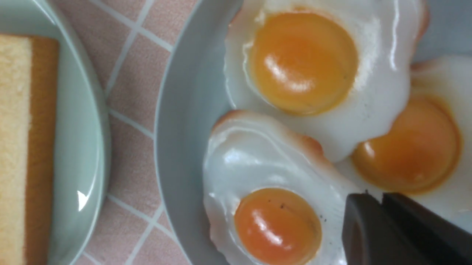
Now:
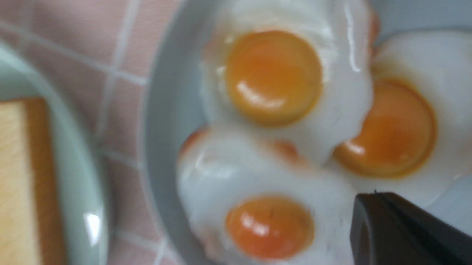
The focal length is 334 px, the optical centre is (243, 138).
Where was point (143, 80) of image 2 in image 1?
[166, 43]
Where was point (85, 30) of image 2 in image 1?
out of view
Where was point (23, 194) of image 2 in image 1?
[19, 140]
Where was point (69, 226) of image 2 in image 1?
[59, 182]
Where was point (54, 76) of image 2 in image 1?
[70, 21]
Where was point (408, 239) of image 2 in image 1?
on the gripper
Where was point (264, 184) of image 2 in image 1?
[280, 170]
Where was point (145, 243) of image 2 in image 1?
[137, 211]
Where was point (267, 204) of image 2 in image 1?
[280, 191]
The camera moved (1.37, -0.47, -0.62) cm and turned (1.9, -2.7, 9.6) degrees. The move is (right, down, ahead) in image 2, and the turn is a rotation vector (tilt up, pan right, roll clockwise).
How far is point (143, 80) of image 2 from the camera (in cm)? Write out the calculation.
In image 1: (166, 43)
Lens distortion: small
Corrected for the turn = (166, 43) rotated by (-1.9, 2.7, -9.6) degrees = (169, 68)
Shift in x = 169 − 143 = 26 px
Pixels from centre = 169 − 243 = -74 px
Depth = (focal length × move right − pixels from centre × move ahead) / shift = (334 × 1.37 − (-74) × (-0.62)) / 26 = (457.58 − 45.88) / 26 = 411.7 / 26 = 15.8 cm
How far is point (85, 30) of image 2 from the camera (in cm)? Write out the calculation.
In image 1: out of view, so can't triangulate
Depth by eye ≈ 15.7 cm
